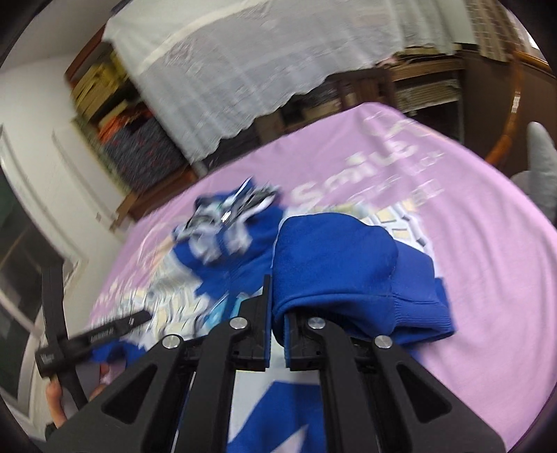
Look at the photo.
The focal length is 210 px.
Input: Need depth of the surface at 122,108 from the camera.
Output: About 40.7 in
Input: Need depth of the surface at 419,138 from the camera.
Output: About 11.7 in
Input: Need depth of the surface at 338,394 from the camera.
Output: About 1.7 in
